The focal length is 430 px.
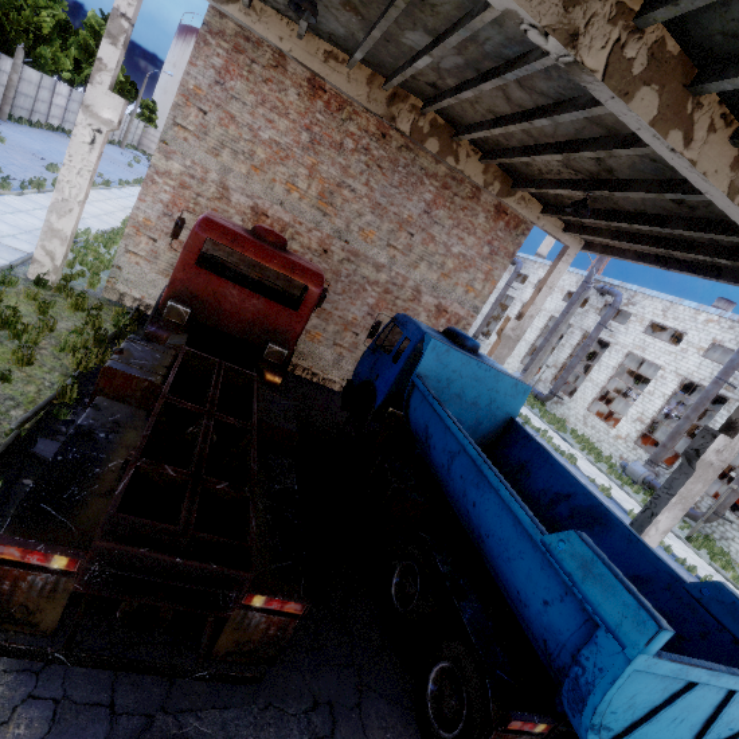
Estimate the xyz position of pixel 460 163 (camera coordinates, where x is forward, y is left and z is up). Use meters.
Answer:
(11.70, -2.47, 5.67)

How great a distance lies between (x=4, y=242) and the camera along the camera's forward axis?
448 inches

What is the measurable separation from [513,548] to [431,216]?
400 inches

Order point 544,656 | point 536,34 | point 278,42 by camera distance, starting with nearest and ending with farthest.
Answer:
point 536,34 → point 544,656 → point 278,42

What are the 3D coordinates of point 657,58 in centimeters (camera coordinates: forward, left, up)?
(497, -332, 359)

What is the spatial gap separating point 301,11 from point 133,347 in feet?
21.0

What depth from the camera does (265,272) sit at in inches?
488

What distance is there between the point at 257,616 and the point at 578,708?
10.2 ft

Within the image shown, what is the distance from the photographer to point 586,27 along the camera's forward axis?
465cm

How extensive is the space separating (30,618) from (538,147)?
11208mm

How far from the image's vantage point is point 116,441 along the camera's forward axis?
4925mm

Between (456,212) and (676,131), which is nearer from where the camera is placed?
(676,131)

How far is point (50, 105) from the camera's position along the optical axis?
111 ft

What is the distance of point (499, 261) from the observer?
14.0m

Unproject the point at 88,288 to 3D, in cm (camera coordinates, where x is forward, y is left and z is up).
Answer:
(1157, 777, 226)

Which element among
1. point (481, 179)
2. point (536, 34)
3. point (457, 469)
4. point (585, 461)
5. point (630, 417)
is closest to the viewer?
point (536, 34)

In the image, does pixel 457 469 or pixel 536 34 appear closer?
pixel 536 34

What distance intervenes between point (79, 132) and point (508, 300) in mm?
50718

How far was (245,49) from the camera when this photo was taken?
400 inches

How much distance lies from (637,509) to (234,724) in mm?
22133

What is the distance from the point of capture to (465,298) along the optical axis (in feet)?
46.7

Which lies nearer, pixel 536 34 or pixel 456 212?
pixel 536 34

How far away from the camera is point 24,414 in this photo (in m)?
6.34
